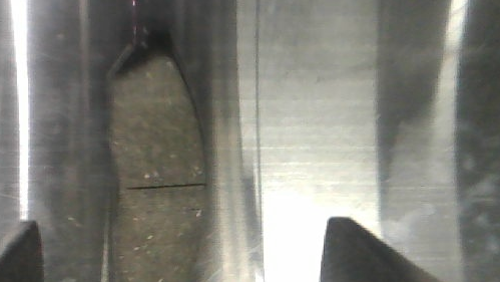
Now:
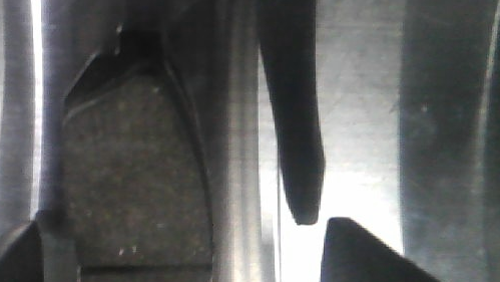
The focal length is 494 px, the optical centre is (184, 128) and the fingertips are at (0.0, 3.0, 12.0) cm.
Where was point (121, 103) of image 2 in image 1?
[148, 73]
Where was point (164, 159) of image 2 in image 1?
[175, 109]
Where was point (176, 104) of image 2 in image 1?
[181, 75]
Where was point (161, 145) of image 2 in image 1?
[173, 99]
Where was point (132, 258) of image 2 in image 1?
[154, 180]
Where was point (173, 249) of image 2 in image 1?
[181, 173]
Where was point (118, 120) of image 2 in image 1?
[146, 84]
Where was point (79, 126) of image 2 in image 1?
[122, 89]
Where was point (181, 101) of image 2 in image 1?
[184, 75]
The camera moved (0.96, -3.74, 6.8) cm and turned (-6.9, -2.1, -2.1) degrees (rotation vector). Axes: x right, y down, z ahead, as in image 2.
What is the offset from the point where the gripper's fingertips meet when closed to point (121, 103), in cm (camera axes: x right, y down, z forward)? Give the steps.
Same point in image 1: (148, 73)
Lens distortion: small
Corrected for the turn = (148, 73) rotated by (6.9, 2.1, 2.1) degrees = (169, 11)
Shift in y = 11 - 103 = -92 px
Pixels from centre = 11 - 128 = -117 px
Depth = (focal length × move down - pixels from centre × move ahead) / shift = (494 × (-3.74) - (-117) × 6.8) / (-92) = (-1847.56 - (-795.6)) / (-92) = -1051.96 / (-92) = 11.4 cm
Right of the camera = (x - centre x) × depth / focal length = (121 - 184) × 11.4 / 494 = -1.5 cm
Down from the camera = (y - centre y) × depth / focal length = (103 - 128) × 11.4 / 494 = -0.6 cm
From the fingertips = (right, down, depth) - fingertips = (-1.5, -0.6, 11.4) - (0.0, 3.0, 12.0) = (-1.5, -3.6, -0.6) cm
Is that point where the fingertips would close? no
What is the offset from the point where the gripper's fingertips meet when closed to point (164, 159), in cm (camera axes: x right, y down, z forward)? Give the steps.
Same point in image 1: (175, 109)
Lens distortion: small
Corrected for the turn = (175, 109) rotated by (6.9, 2.1, 2.1) degrees = (195, 49)
Shift in y = 49 - 159 = -110 px
Pixels from centre = 49 - 128 = -79 px
Depth = (focal length × move down - pixels from centre × move ahead) / shift = (494 × (-3.74) - (-79) × 6.8) / (-110) = (-1847.56 - (-537.2)) / (-110) = -1310.36 / (-110) = 11.9 cm
Right of the camera = (x - centre x) × depth / focal length = (164 - 184) × 11.9 / 494 = -0.5 cm
Down from the camera = (y - centre y) × depth / focal length = (159 - 128) × 11.9 / 494 = 0.7 cm
From the fingertips = (right, down, depth) - fingertips = (-0.5, 0.7, 11.9) - (0.0, 3.0, 12.0) = (-0.5, -2.3, -0.1) cm
Is that point where the fingertips would close? no
